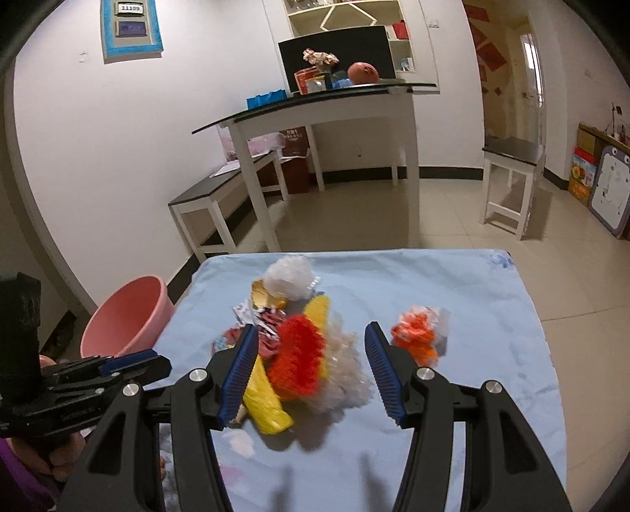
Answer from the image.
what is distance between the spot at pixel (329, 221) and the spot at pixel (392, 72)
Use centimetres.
110.3 centimetres

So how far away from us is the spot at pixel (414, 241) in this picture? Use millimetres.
904 millimetres

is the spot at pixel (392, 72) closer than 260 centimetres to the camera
Yep

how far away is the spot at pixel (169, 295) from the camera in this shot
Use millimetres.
1108 millimetres

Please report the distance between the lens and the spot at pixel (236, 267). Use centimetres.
39.2 centimetres

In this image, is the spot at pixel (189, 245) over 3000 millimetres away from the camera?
Nope

